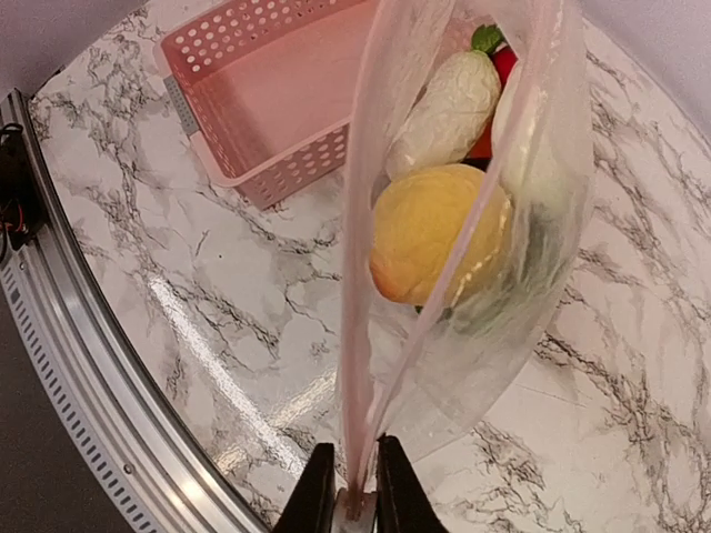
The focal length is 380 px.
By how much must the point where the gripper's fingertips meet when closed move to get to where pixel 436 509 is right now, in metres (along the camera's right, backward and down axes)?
(0.078, -0.192, 0.166)

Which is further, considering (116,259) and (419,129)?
(116,259)

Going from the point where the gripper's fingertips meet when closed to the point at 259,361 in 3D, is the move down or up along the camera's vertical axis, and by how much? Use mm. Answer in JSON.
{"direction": "down", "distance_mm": 34}

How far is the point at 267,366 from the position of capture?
0.321 m

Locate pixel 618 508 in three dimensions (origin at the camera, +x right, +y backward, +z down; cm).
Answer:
(28.0, -26.9, 25.2)

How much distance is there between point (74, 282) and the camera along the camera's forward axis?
13.70 inches

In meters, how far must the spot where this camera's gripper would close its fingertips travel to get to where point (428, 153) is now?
0.172

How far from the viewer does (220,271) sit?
34.1 cm

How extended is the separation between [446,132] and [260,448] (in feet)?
0.953

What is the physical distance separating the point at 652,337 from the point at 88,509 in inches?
24.90

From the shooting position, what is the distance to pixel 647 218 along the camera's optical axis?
1.085ft

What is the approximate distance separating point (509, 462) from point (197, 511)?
294mm

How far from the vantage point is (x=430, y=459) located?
0.297 m

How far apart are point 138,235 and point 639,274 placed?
522mm

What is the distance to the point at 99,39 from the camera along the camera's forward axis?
1.421ft

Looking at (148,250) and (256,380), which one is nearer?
(256,380)

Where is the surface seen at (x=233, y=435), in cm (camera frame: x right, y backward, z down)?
(-10.1, -30.9, 15.4)

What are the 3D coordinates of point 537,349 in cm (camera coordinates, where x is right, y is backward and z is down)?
(17.2, -31.1, 7.7)

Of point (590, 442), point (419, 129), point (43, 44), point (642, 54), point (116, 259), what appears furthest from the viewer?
point (43, 44)

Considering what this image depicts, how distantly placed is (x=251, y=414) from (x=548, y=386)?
26.8 cm

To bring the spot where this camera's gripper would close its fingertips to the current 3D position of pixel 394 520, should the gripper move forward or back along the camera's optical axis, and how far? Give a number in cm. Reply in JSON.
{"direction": "back", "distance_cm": 2.9}

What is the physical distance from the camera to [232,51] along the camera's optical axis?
14.81 inches

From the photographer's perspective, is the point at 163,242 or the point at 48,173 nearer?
the point at 163,242

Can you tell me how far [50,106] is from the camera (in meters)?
0.410

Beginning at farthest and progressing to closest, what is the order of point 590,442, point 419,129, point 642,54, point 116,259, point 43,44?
point 43,44 → point 642,54 → point 116,259 → point 590,442 → point 419,129

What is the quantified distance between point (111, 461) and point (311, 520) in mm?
369

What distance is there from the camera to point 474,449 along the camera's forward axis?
0.973ft
